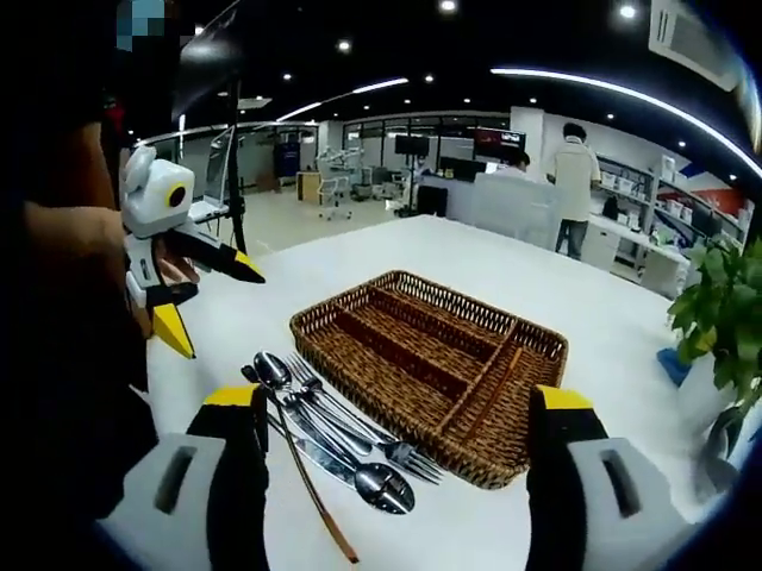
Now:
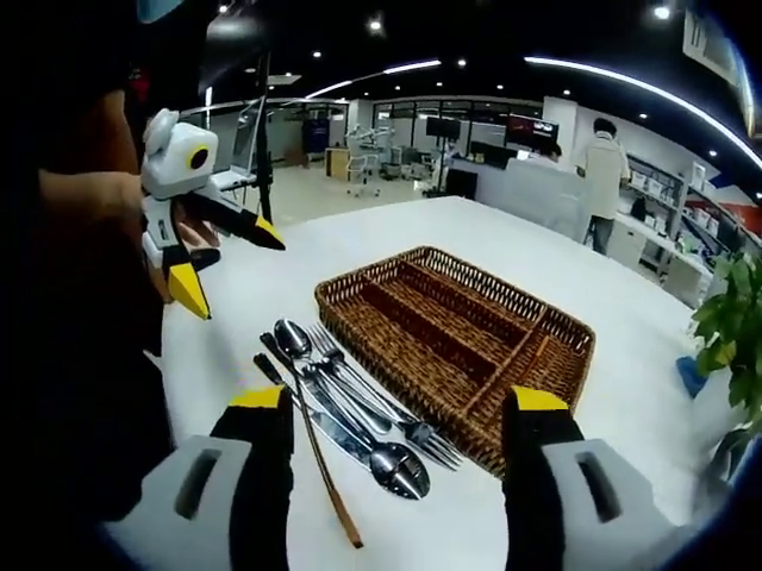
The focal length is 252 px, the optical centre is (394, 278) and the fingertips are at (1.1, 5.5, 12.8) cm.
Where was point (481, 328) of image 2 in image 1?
[453, 347]
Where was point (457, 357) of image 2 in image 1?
[430, 377]
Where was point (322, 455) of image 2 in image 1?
[309, 478]
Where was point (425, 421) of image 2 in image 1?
[404, 441]
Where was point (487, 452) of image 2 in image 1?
[465, 465]
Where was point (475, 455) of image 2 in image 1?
[455, 468]
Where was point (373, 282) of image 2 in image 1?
[345, 310]
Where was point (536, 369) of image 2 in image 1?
[510, 381]
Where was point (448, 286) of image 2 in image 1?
[418, 308]
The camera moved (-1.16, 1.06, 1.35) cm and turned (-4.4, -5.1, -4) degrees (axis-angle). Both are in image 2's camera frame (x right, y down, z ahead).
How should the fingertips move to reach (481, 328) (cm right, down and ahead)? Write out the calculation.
Match in image 1: (453, 347)
Lens distortion: too large to triangulate
Estimated depth ≈ 35.0 cm
Right of the camera ≈ 12.8 cm
Down from the camera ≈ 7.4 cm
Offset = (right, down, depth) - fingertips = (12.8, 7.4, 35.0) - (1.1, 5.5, 12.8) = (11.7, 1.9, 22.2) cm
Is that point where the fingertips would close? no
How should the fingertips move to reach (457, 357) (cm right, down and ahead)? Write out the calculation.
Match in image 1: (430, 377)
Lens distortion: too large to triangulate
Estimated depth ≈ 28.3 cm
Right of the camera ≈ 7.5 cm
Down from the camera ≈ 9.4 cm
Offset = (right, down, depth) - fingertips = (7.5, 9.4, 28.3) - (1.1, 5.5, 12.8) = (6.4, 3.9, 15.5) cm
Is that point where the fingertips would close? no
